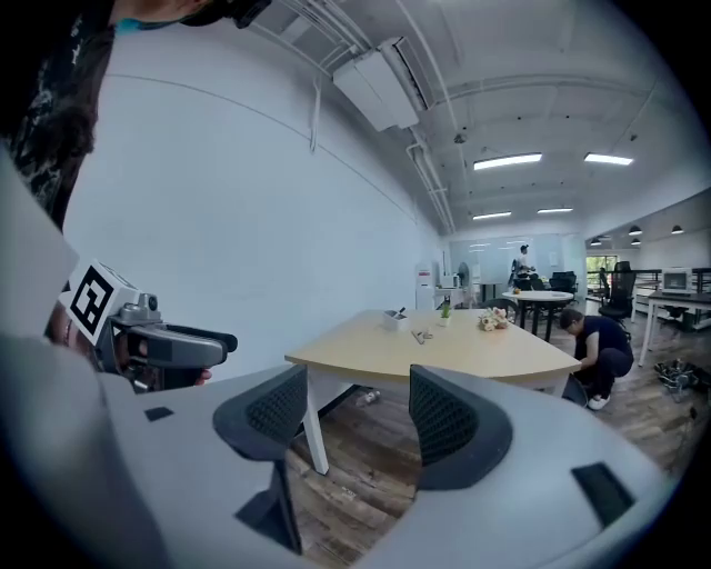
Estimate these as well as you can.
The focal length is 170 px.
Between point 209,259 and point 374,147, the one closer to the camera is point 209,259.
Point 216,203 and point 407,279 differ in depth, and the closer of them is point 216,203.
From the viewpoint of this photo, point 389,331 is 33.2 inches away.
